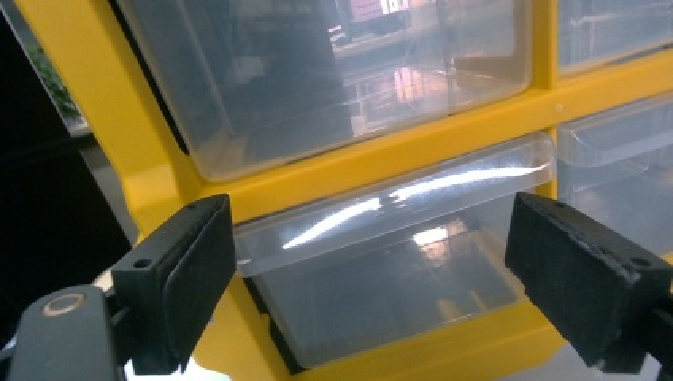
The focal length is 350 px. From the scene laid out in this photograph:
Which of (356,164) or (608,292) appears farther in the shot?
(356,164)

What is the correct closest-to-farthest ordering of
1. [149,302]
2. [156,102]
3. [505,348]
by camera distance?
[149,302] < [156,102] < [505,348]

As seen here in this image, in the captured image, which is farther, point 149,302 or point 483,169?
point 483,169

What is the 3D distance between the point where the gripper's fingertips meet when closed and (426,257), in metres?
0.043

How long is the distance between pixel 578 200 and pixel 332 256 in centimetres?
10.3

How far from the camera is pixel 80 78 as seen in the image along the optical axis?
87 millimetres

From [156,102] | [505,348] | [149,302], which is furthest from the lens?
[505,348]

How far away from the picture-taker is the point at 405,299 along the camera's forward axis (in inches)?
5.74

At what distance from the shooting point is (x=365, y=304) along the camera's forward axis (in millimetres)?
144

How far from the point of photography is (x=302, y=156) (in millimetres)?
113

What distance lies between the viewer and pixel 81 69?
0.283ft

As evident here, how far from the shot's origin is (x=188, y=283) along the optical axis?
0.069 meters

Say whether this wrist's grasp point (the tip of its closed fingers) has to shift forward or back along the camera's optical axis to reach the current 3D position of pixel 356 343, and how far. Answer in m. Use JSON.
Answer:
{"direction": "forward", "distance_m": 0.037}

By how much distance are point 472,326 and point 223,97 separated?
13.7cm

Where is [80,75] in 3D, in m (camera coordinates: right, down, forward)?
(-0.065, -0.029, 0.087)

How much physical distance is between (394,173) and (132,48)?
0.276 ft

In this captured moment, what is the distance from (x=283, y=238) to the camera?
11.2cm

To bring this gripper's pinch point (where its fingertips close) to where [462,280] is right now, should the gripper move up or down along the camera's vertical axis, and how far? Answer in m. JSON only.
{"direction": "down", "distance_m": 0.031}

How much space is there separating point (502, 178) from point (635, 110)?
0.169ft

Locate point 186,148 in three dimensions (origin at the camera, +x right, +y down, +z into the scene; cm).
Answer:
(-4.7, -1.3, 10.8)

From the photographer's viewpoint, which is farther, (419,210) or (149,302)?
(419,210)

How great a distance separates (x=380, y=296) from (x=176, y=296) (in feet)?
0.314

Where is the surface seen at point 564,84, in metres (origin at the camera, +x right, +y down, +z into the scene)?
(0.075, -0.035, 0.112)

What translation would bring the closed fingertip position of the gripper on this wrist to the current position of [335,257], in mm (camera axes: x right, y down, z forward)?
(-10, 19, 21)

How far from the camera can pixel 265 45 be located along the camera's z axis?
0.102 metres

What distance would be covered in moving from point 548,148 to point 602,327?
6.4cm

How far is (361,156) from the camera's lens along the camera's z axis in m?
0.109
